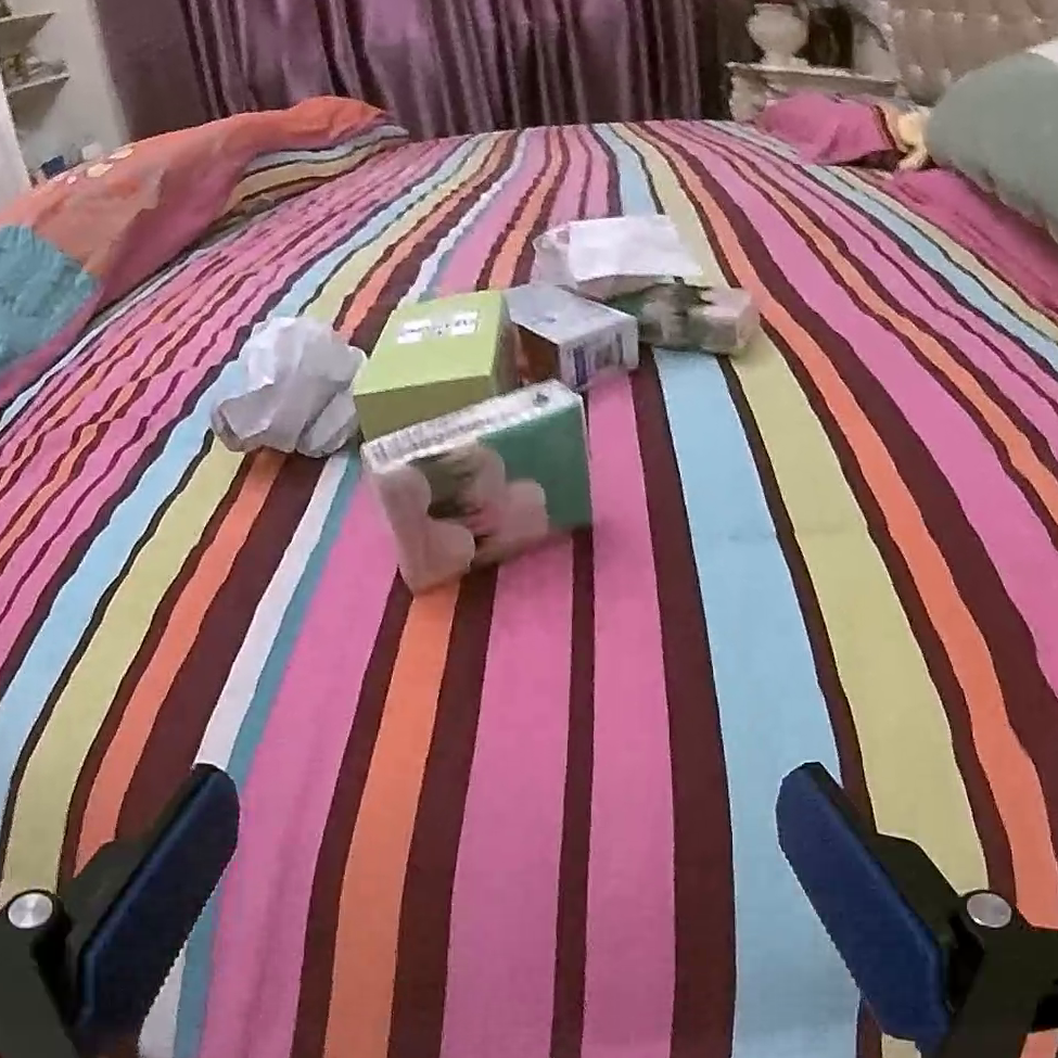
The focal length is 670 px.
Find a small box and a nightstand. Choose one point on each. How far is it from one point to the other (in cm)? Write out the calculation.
Small box: pixel (471, 486), depth ≈ 21.2 cm
Nightstand: pixel (760, 85), depth ≈ 134.5 cm
Gap in the image plane ≈ 148.9 cm
Depth gap = 134.5 − 21.2 = 113.3 cm
Distance = √(gap in the image plane² + depth gap²) = √(148.9² + 113.3²) = 187.1 cm
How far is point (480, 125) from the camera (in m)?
2.24
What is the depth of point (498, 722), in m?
0.19
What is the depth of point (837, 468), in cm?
25.2
